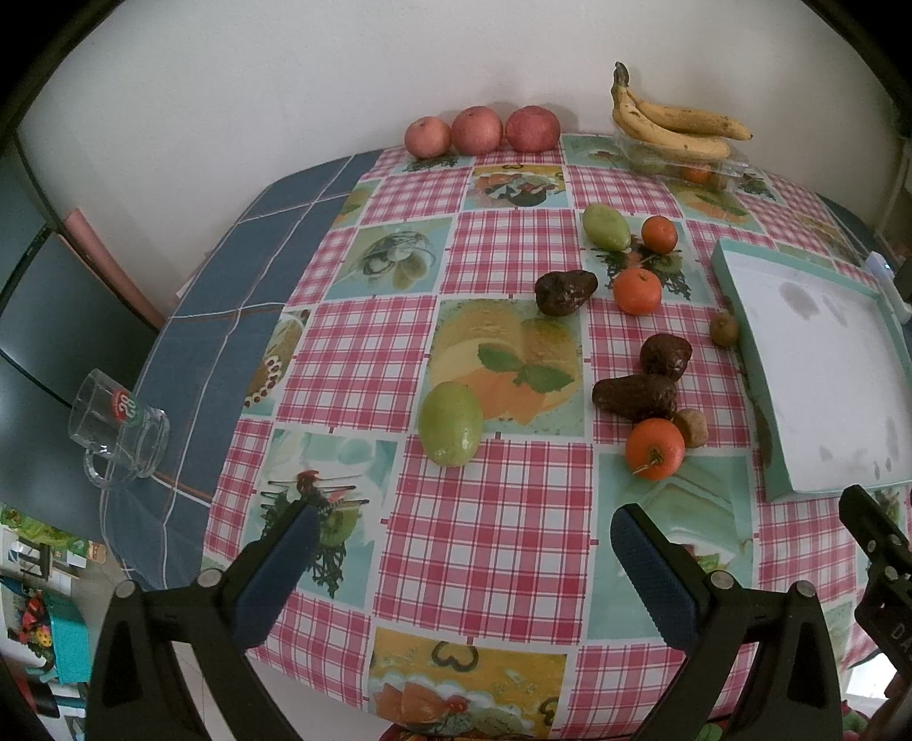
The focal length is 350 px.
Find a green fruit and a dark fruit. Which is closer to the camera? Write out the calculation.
Green fruit: pixel (451, 418), depth ≈ 20.1 cm
Dark fruit: pixel (562, 294), depth ≈ 23.4 cm
Compare the depths: 20.1 < 23.4
Closer to the camera: green fruit
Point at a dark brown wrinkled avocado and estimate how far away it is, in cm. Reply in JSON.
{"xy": [638, 397], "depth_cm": 19.6}
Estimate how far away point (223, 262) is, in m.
0.430
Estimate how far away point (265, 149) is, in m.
0.492
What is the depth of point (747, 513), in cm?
16.6
